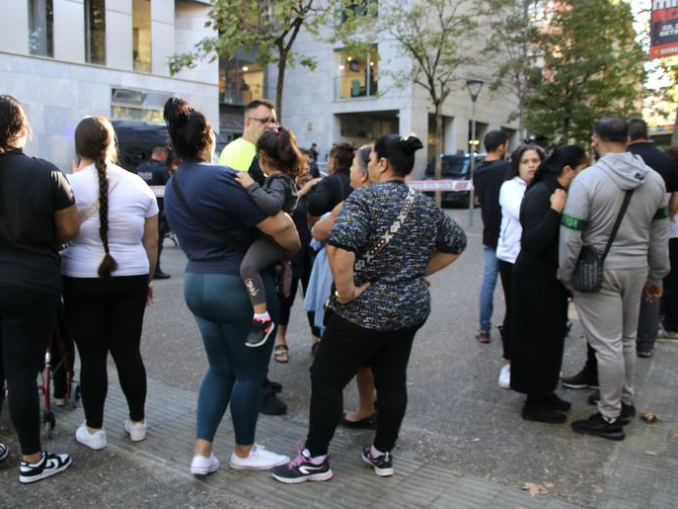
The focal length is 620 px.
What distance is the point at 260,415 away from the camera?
4.30 metres

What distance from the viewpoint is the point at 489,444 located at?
12.8ft

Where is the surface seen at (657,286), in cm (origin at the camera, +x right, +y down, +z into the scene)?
(227, 23, 446)

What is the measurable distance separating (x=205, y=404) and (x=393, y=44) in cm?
2986

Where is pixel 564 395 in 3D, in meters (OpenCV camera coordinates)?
(1.74, 1.09, 4.82)

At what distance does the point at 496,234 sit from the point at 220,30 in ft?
26.6

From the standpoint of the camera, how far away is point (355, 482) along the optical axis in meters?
3.37

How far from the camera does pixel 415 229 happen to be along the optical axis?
3157 millimetres

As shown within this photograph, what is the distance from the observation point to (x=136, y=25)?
856 inches

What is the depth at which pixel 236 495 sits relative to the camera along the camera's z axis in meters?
3.21

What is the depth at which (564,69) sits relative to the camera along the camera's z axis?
23576 mm

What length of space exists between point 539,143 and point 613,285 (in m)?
2.46

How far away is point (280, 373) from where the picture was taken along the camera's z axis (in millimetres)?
5228

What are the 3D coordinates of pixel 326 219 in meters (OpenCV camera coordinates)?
(-0.07, -0.20, 3.58)

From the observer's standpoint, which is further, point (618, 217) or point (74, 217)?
point (618, 217)

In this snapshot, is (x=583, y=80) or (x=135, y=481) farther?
(x=583, y=80)

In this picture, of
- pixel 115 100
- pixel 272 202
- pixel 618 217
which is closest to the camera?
pixel 272 202

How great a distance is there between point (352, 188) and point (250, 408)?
6.30 feet

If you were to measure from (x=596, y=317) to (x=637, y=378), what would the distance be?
1.55 m

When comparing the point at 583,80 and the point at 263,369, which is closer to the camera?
the point at 263,369

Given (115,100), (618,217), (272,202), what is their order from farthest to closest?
(115,100) > (618,217) > (272,202)

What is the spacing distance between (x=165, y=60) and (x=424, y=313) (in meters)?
21.2

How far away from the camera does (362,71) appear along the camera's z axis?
33462 millimetres
